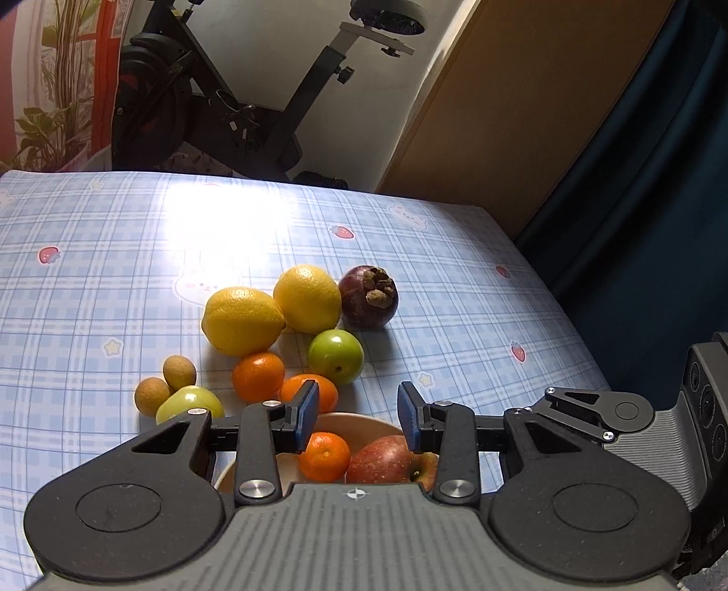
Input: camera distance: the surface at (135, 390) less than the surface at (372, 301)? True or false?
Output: True.
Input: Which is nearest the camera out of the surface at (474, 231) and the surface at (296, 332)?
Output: The surface at (296, 332).
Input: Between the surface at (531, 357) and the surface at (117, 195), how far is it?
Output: 52.5 centimetres.
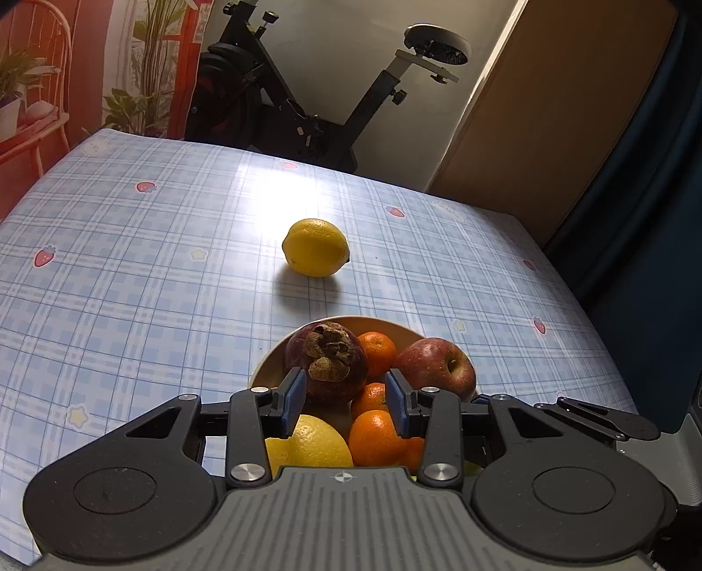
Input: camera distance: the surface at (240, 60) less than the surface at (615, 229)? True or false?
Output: False.
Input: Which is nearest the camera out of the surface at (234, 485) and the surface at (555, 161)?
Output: The surface at (234, 485).
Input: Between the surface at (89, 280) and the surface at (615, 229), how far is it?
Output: 82.8 centimetres.
